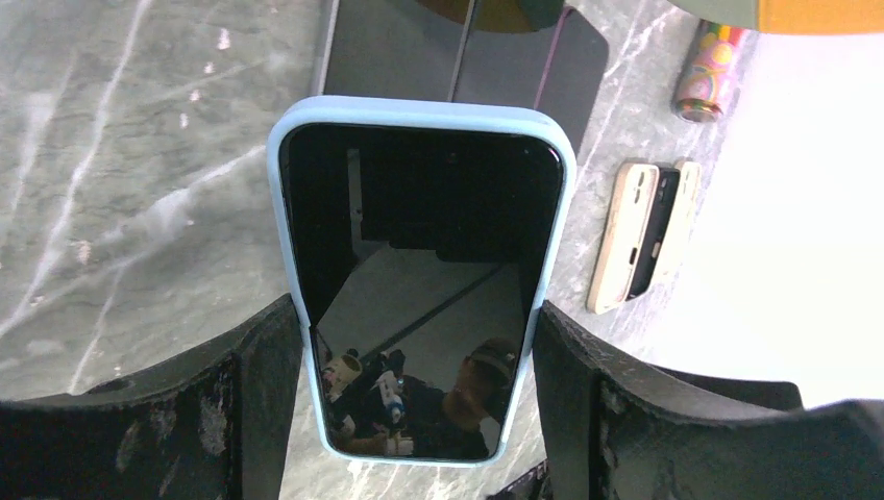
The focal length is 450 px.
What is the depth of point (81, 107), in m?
0.130
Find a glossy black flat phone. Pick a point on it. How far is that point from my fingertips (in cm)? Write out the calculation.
Where the fingertips would meet: pixel (422, 305), depth ≈ 14.9 cm
Glossy black flat phone: pixel (417, 208), depth ≈ 11.6 cm
Ahead = object depth − fingertip depth = 11.6 − 14.9 = -3.3 cm
Right of the fingertips ≈ 0.0 cm
Down from the fingertips ≈ -2.9 cm
Distance = √(ahead² + right² + down²) = √((-3.3)² + 0.0² + (-2.9)²) = 4.4 cm
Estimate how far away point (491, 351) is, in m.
0.142
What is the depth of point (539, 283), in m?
0.128
